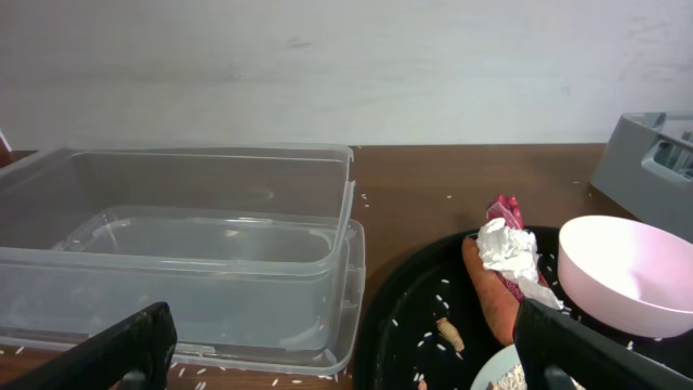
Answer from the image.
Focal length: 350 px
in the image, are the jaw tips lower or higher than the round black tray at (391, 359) higher
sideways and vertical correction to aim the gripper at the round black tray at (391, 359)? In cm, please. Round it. 3 to the right and 15 down
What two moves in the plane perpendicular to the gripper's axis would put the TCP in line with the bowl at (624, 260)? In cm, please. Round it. 27 to the right and 13 down
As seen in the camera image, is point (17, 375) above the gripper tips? no
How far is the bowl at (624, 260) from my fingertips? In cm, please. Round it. 36
